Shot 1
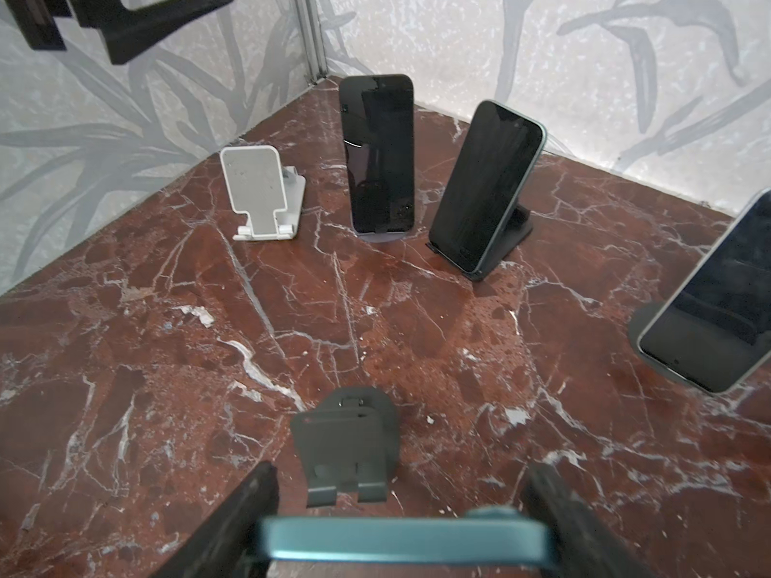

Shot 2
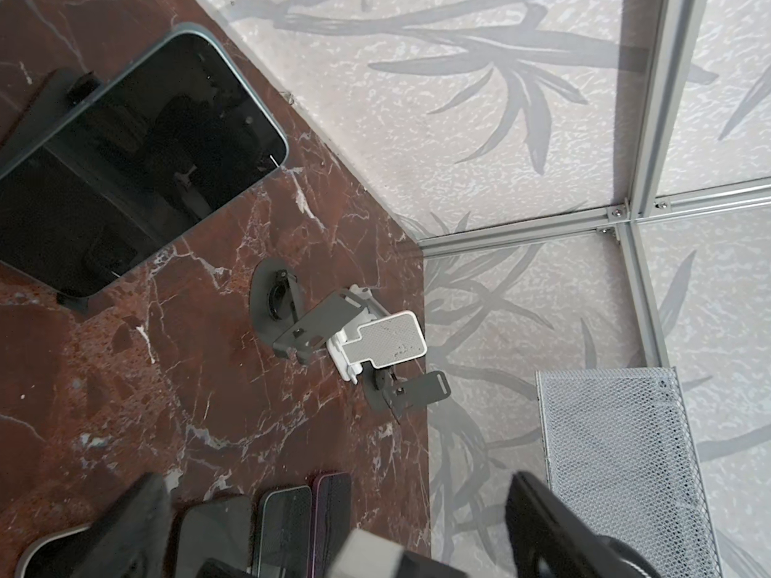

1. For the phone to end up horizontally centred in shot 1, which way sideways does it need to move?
left
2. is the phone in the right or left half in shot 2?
left
